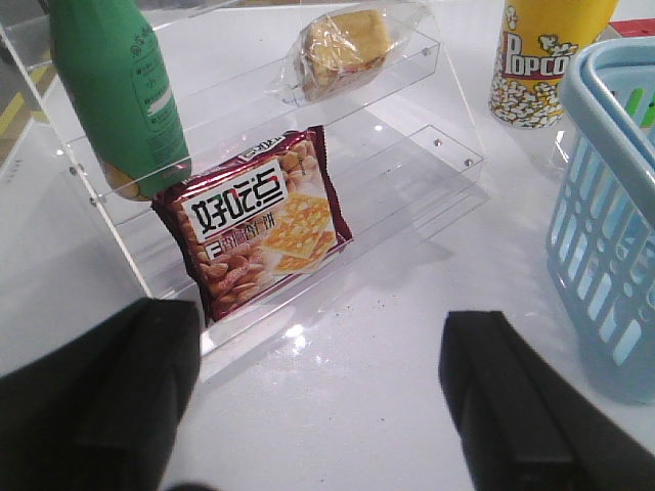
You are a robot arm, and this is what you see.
Suppose the green bottle at (107, 60) slid a tiny bit left within the picture. Would its on-screen distance from the maroon-edged cracker packet at (256, 222) grow? Format: JSON
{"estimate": "yes"}
Tracing a straight line with your finger from the green bottle at (107, 60) toward the popcorn cup, do you move left or right? Format: JSON
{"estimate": "right"}
With the camera held level facing north, which way from centre lies the popcorn cup, west or east? Format: JSON
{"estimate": "east"}
Which is nearer to bumping into the top border of the picture: the green bottle at (107, 60) or the maroon-edged cracker packet at (256, 222)? Format: JSON
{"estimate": "the green bottle"}
